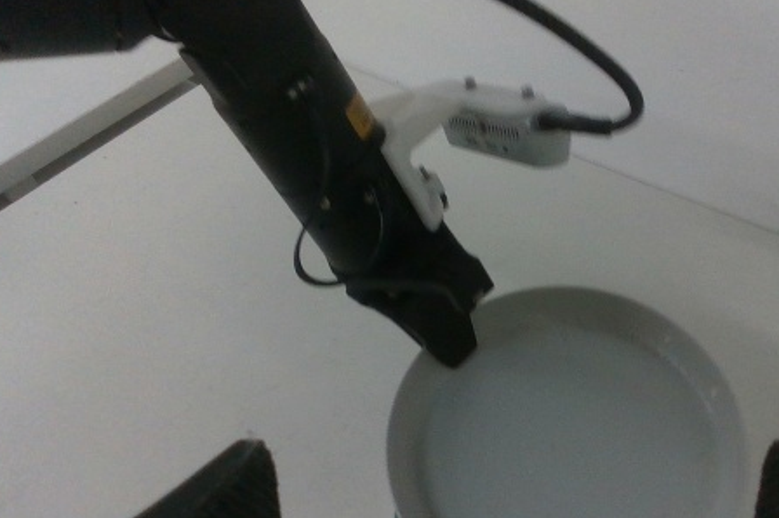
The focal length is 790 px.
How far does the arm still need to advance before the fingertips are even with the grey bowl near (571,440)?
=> Around 0.252 meters forward.
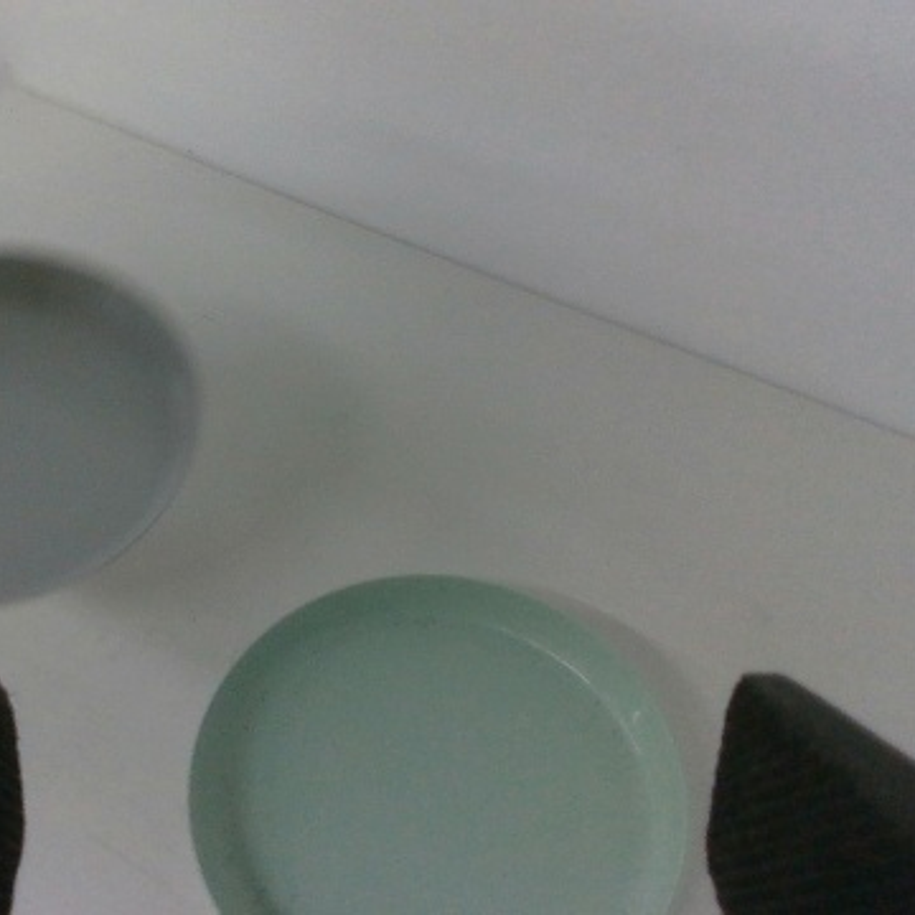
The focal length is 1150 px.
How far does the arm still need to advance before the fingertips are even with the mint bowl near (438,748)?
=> Around 0.295 meters forward.
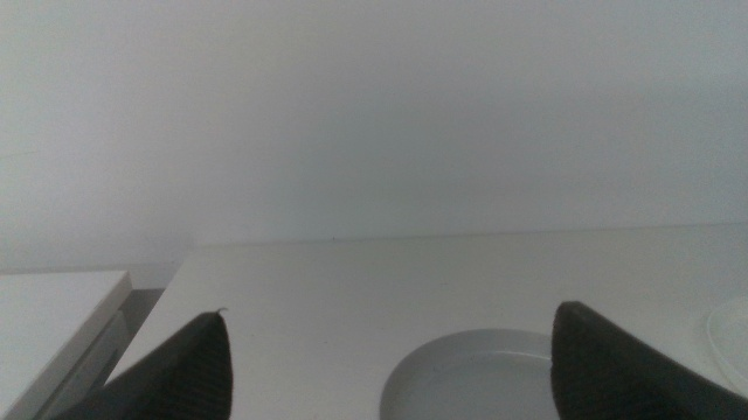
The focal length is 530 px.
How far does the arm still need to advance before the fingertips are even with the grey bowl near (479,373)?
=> Around 0.241 meters forward.
